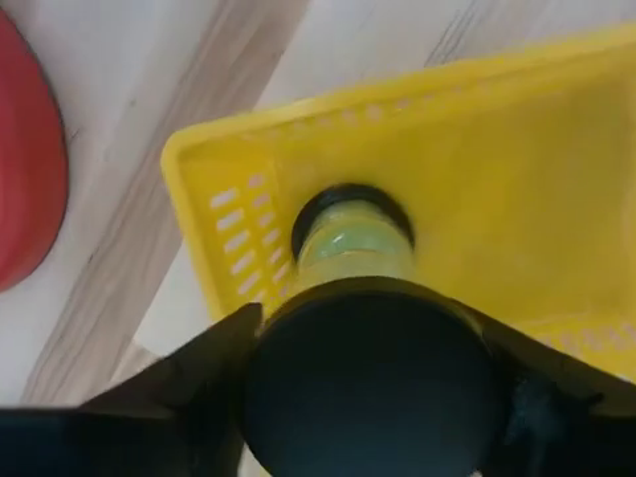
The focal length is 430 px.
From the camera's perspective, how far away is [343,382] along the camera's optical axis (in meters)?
0.069

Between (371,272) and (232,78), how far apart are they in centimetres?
10.7

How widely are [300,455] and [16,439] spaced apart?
1.88 inches

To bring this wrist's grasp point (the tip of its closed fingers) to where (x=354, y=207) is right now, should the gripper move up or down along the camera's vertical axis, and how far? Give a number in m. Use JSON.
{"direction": "up", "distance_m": 0.030}

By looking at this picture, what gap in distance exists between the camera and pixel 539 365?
7.0cm

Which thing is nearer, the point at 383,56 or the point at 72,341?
the point at 383,56

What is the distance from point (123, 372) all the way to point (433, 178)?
0.164 meters

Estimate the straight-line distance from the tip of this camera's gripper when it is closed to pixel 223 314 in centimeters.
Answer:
3.7

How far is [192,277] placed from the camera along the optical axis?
181 mm

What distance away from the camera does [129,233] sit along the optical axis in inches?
7.03

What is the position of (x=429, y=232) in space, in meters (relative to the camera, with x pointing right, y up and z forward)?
(0.042, 0.002, 0.163)

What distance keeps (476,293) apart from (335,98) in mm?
106

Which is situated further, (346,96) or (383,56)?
(383,56)

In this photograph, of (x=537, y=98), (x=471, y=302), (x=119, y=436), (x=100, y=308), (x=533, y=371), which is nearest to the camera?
(x=119, y=436)

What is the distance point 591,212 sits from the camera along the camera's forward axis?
0.155 metres

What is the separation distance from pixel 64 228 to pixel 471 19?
0.581 ft

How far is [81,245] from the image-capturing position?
18.2 cm

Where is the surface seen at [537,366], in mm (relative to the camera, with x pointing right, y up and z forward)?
(36, -21, 69)

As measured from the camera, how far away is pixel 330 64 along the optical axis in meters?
0.151

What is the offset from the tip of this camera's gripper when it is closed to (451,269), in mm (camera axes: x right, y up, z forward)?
(42, 8, 57)

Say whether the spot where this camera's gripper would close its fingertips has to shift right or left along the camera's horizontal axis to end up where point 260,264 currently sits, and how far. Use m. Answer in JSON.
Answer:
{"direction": "left", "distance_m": 0.029}

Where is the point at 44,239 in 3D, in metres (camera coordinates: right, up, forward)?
(-0.112, 0.000, 0.174)

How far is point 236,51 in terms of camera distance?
6.02 inches

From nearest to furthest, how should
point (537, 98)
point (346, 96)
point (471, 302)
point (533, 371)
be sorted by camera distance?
point (533, 371)
point (346, 96)
point (537, 98)
point (471, 302)

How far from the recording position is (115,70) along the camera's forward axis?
159 millimetres

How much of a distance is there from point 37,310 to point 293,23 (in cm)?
16.8
